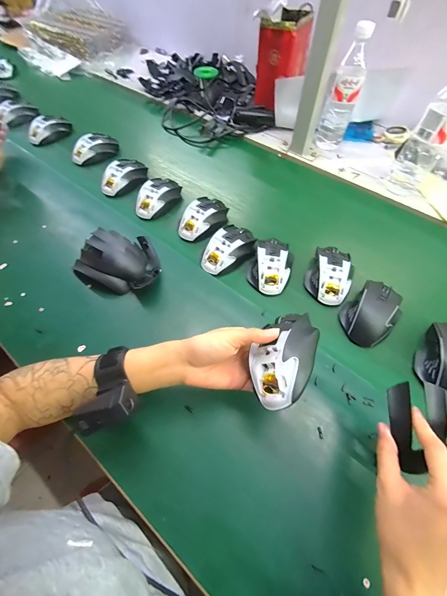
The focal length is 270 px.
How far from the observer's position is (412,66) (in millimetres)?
604

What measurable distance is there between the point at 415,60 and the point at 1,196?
37.08 inches

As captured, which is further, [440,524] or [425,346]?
[425,346]

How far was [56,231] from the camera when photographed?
0.525 meters

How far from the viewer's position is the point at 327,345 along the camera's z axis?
1.321ft

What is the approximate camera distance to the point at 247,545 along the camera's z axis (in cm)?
28.9

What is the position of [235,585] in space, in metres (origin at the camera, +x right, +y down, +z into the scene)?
(0.012, 0.292, 0.272)

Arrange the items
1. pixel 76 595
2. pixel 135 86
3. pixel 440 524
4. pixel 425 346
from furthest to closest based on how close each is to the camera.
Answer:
pixel 135 86, pixel 425 346, pixel 440 524, pixel 76 595

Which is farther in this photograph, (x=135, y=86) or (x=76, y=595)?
(x=135, y=86)

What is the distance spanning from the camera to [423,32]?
0.558 meters

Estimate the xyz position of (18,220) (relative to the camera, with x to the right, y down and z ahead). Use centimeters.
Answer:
(-41.6, -15.7, 54.3)

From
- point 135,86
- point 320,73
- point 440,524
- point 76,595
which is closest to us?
point 76,595

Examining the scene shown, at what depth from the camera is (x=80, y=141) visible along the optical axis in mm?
630

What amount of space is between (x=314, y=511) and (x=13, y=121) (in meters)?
1.042

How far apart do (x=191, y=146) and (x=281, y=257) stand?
462 mm

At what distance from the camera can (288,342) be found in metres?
0.282

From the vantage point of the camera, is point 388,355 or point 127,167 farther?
point 127,167

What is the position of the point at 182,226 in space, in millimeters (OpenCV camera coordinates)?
(-79, -136, 513)

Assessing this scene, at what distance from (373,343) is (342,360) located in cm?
5.6

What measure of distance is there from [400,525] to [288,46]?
33.63 inches

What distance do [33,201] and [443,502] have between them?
0.773 meters

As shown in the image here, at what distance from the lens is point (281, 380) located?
0.882ft

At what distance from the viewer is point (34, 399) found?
0.297 meters
